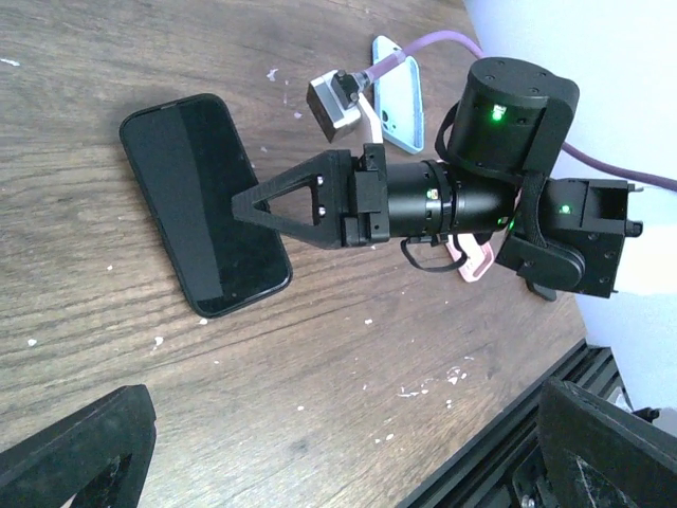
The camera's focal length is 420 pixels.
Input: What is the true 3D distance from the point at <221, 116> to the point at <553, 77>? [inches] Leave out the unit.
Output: 8.9
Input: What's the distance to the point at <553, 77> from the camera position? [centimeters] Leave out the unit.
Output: 25.3
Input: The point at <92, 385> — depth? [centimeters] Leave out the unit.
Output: 24.4
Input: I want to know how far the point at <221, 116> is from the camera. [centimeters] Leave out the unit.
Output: 30.3
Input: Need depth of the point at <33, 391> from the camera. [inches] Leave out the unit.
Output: 8.9
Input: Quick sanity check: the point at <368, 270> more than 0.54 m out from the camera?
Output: nope
